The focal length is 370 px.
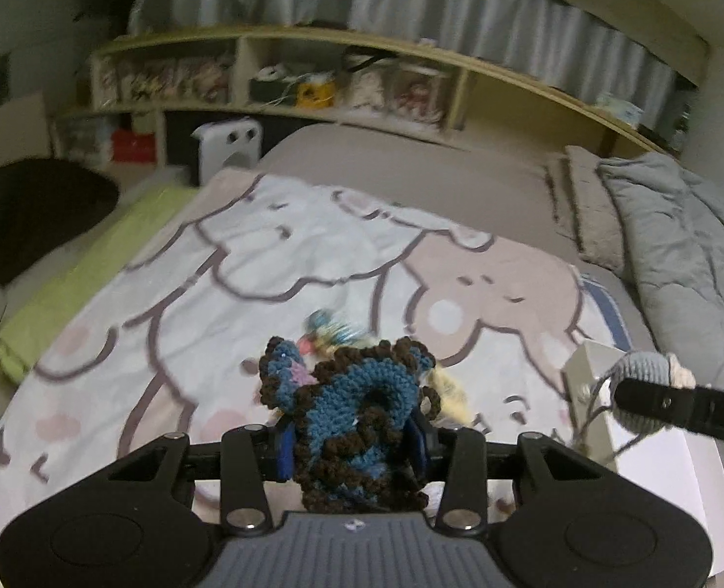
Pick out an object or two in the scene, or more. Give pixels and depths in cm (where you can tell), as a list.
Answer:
- dark round chair [36,210]
- cartoon blanket [257,244]: 48.8 cm
- white box [653,477]
- ball [647,367]

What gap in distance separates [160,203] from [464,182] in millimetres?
740

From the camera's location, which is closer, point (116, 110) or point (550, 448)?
point (550, 448)

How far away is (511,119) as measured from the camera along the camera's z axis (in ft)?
3.826

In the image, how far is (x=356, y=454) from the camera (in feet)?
0.384

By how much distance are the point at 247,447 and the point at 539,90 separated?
1169 mm

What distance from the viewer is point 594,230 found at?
0.737 meters

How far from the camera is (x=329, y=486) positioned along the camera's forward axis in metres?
0.112

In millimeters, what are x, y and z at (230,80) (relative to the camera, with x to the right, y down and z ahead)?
(-423, -720, 1007)

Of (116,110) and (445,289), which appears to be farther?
(116,110)

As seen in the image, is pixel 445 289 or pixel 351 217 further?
pixel 351 217

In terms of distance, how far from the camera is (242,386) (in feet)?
1.037

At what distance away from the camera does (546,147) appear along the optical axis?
119.0 centimetres

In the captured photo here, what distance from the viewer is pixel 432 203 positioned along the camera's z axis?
28.62 inches

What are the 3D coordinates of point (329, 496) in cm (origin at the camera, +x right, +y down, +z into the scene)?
(-1.1, 7.0, 11.2)

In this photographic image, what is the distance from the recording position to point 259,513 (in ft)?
0.192

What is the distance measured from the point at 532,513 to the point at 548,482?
0.052 ft

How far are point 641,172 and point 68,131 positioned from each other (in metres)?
2.074
